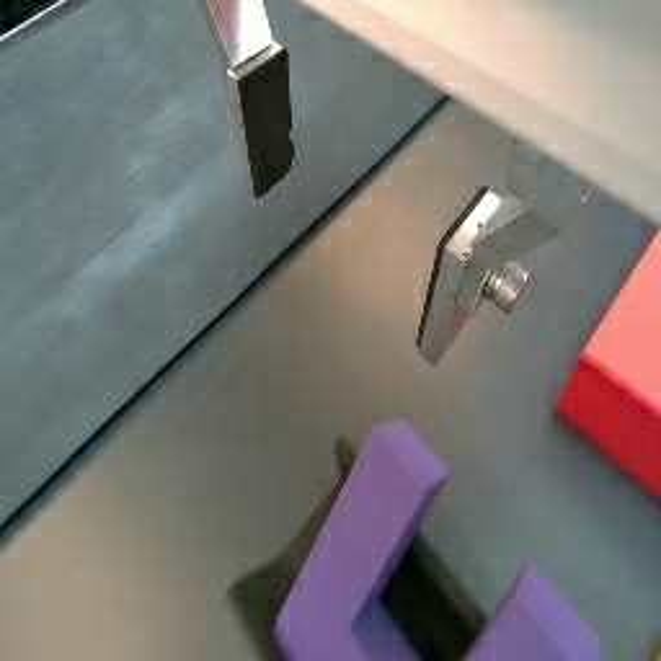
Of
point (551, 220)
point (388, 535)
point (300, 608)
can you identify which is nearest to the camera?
point (551, 220)

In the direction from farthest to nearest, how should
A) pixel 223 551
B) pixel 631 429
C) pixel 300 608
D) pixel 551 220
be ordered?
pixel 223 551 > pixel 631 429 > pixel 300 608 > pixel 551 220

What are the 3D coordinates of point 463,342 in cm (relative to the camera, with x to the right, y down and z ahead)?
(10.3, 0.7, 29.4)

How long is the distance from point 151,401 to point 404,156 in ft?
0.932

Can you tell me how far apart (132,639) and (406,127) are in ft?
1.264

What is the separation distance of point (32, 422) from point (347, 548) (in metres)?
0.239

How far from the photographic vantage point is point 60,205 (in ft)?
0.956

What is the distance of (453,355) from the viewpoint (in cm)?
29.1

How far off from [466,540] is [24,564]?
0.940ft

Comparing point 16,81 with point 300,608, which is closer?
point 300,608

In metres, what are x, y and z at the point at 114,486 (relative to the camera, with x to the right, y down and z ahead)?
(-0.147, 0.083, 0.283)

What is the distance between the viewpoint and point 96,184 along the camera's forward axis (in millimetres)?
300

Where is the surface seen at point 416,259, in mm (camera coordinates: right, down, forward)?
(78, -44, 335)

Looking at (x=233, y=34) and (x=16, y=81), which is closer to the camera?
(x=233, y=34)

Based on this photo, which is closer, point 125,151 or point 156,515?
point 156,515

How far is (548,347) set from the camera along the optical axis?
285 mm

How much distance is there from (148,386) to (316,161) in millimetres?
203

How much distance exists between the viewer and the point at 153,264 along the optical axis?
0.312m

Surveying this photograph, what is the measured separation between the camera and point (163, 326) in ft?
1.029

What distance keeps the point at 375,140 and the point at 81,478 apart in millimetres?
328

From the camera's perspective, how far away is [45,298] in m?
0.286

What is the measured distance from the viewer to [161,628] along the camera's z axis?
239 millimetres

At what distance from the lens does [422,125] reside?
1.349ft
